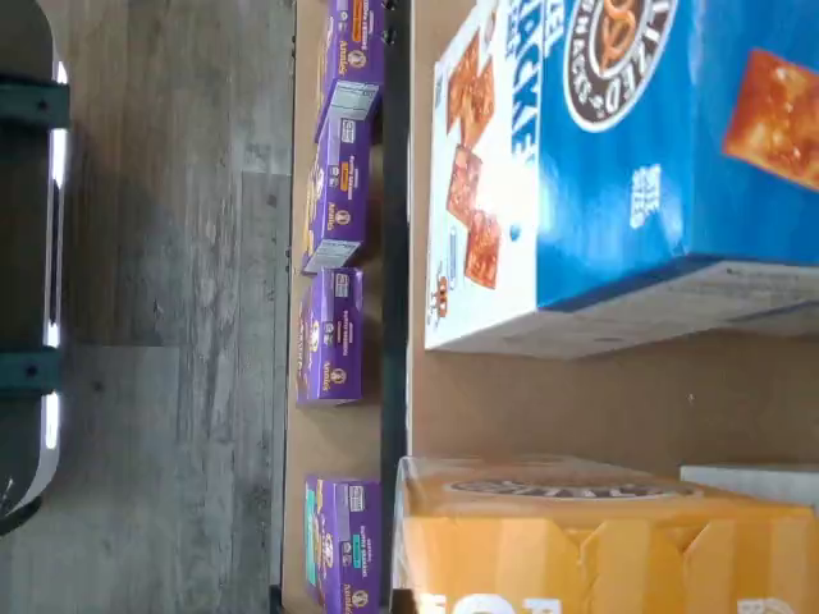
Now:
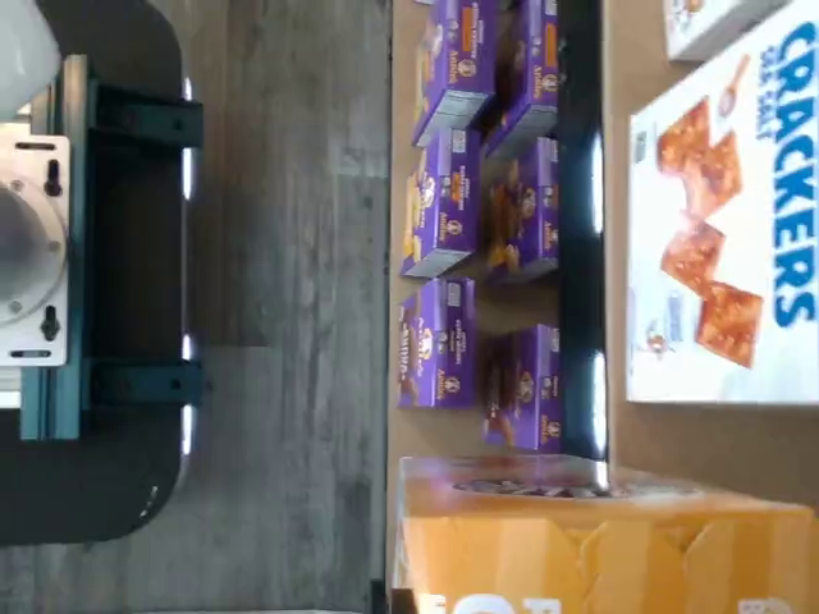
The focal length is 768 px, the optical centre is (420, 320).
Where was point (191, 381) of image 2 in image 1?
[52, 368]
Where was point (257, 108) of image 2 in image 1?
[157, 103]
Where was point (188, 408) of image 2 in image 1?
[52, 399]
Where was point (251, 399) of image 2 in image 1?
[145, 400]
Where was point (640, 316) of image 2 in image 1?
[433, 262]
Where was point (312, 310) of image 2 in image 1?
[213, 308]
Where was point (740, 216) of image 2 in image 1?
[492, 139]
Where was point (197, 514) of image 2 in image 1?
[85, 519]
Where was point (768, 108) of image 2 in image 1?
[513, 24]
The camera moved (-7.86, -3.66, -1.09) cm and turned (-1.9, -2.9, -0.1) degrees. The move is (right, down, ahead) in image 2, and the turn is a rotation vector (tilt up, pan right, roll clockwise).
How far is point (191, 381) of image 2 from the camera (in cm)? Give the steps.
Same point in image 1: (52, 368)
Lens distortion: small
Corrected for the turn = (52, 368) rotated by (1.9, 2.9, 0.1) degrees = (99, 341)
Shift in x = 99 - 191 = -92 px
Pixels from centre = 99 - 420 = -321 px
Depth = (focal length · move right - pixels from centre · move ahead) / shift = (768 · (-7.86) - (-321) · (-1.09)) / (-92) = (-6036.48 - 349.89) / (-92) = -6386.37 / (-92) = 69.4 cm
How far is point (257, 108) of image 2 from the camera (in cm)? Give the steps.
Same point in image 1: (157, 103)
Lens distortion: small
Corrected for the turn = (157, 103) rotated by (1.9, 2.9, 0.1) degrees = (198, 78)
Shift in x = 198 - 257 = -59 px
Pixels from centre = 198 - 420 = -222 px
Depth = (focal length · move right - pixels from centre · move ahead) / shift = (768 · (-7.86) - (-222) · (-1.09)) / (-59) = (-6036.48 - 241.98) / (-59) = -6278.46 / (-59) = 106.4 cm
